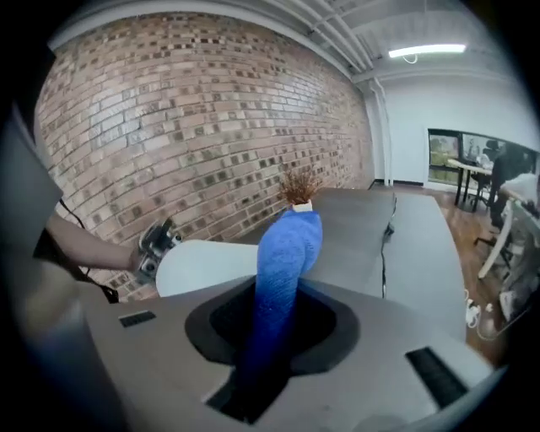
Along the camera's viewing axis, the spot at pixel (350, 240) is 0.393 m out.
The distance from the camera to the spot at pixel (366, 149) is 2.062 m.
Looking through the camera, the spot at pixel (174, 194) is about 0.494 m away.
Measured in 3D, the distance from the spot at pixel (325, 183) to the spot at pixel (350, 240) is 0.956 m.
